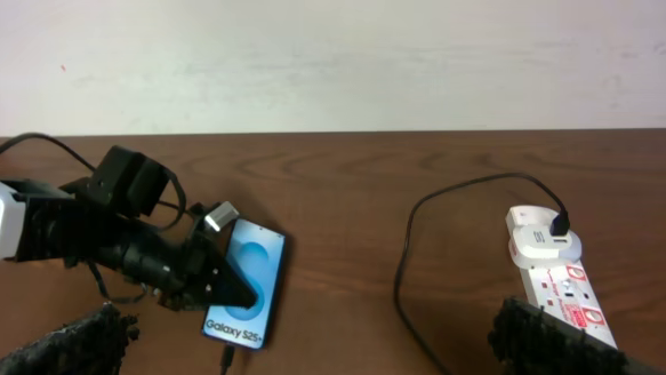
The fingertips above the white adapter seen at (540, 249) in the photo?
No.

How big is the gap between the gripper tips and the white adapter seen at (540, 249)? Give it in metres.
Around 0.431 meters.

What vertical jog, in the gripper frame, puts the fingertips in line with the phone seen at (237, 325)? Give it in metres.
0.233 meters down.

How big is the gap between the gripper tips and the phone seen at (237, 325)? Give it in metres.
Around 0.355 meters.

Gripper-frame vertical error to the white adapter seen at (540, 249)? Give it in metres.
0.153 meters down.

